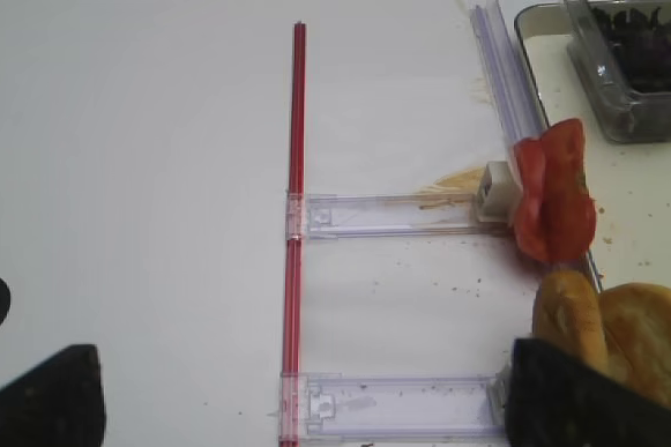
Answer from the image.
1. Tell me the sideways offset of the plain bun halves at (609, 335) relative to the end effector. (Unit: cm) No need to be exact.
Something like 14 centimetres to the right.
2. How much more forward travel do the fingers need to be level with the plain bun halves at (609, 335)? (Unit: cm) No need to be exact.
Looks like 12 centimetres.
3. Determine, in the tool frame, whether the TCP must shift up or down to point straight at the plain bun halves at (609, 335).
It's down in the gripper's frame.
